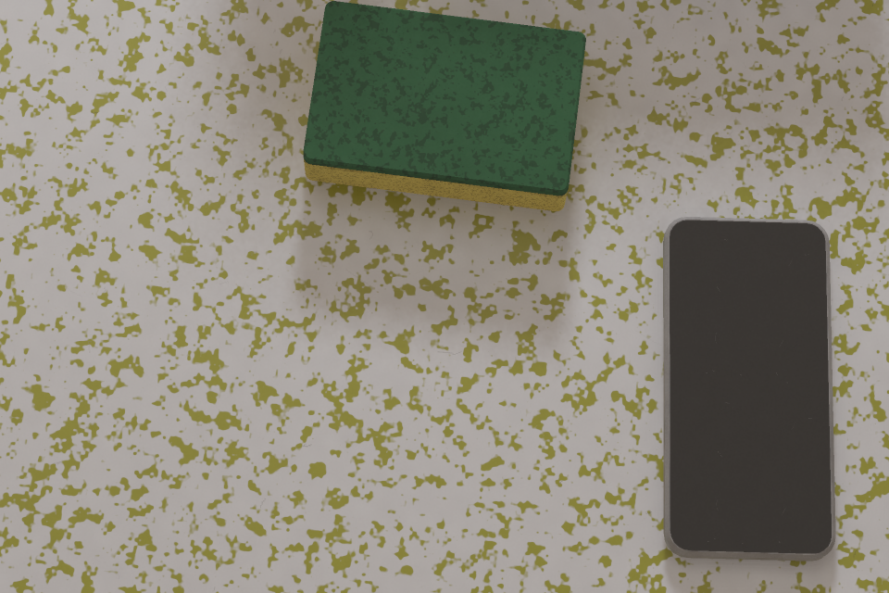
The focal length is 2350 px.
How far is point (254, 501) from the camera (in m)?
0.981
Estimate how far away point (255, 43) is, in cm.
103.6
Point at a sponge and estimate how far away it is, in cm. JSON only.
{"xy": [444, 106], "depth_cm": 100.0}
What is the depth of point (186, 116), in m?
1.026
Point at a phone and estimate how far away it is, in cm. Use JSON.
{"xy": [747, 389], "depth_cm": 99.0}
